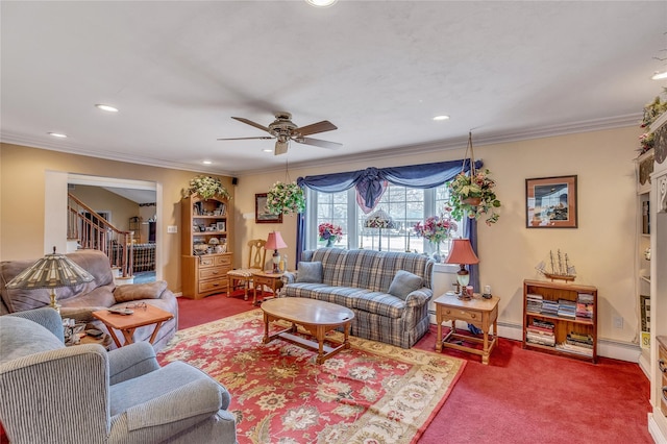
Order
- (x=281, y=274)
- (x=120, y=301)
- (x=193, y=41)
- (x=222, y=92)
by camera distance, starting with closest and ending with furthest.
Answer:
(x=193, y=41) → (x=222, y=92) → (x=120, y=301) → (x=281, y=274)

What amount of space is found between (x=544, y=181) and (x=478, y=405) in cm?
255

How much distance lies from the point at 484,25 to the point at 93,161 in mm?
5422

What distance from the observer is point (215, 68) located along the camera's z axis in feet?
6.92

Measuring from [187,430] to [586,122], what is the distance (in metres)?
4.31

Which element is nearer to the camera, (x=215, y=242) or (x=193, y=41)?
(x=193, y=41)

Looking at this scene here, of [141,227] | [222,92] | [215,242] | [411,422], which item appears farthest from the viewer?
[141,227]

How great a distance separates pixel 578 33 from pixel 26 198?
5.97 metres

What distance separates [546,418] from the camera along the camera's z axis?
2188 millimetres

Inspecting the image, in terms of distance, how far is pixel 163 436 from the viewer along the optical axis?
133 cm

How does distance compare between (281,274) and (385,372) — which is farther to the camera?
(281,274)

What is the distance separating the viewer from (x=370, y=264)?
433 cm

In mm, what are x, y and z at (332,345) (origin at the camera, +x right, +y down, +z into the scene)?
(-6, 1381, 3371)

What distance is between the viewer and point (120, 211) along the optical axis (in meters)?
9.52

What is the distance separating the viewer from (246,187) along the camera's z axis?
21.5 ft

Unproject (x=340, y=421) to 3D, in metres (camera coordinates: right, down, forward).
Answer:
(0.05, 1.41, 2.13)

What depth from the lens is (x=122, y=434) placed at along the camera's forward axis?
4.08 feet

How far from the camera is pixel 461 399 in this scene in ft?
7.92

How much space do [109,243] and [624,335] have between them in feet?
29.0

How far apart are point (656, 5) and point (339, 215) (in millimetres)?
4222

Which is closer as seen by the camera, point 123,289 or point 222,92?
point 222,92

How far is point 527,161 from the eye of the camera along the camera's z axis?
11.8 ft

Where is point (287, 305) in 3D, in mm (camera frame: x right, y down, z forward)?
(-532, 962, 3455)
